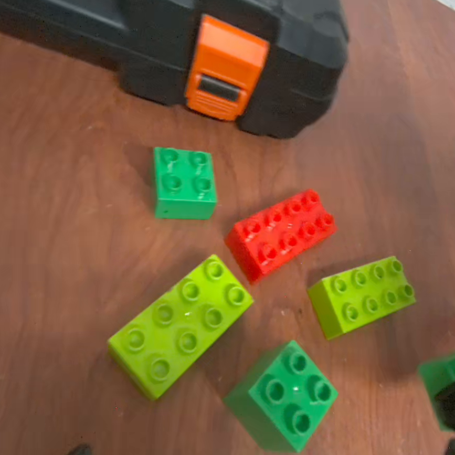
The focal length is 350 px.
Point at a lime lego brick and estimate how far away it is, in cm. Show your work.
Pixel: (156, 346)
Edge pixels: (128, 372), (236, 279)
Size in pixels = √((236 − 128)² + (372 − 279)²) = 143 px
Physical size ≈ 6.4 cm
Depth = focal length × physical size / size in pixels = 350 × 6.4 / 143 = 15.7 cm
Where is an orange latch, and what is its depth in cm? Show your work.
Pixel: (229, 57)
Edge pixels: (208, 115), (237, 28)
Size in pixels = √((237 − 208)² + (115 − 28)²) = 92 px
Physical size ≈ 5.3 cm
Depth = focal length × physical size / size in pixels = 350 × 5.3 / 92 = 20.2 cm
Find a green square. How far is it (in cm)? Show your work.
Pixel: (183, 169)
Edge pixels: (154, 183), (215, 183)
Size in pixels = 215 − 154 = 61 px
Physical size ≈ 3.2 cm
Depth = focal length × physical size / size in pixels = 350 × 3.2 / 61 = 18.4 cm
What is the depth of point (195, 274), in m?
0.177
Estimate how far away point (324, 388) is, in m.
0.159
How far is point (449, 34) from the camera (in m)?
0.455
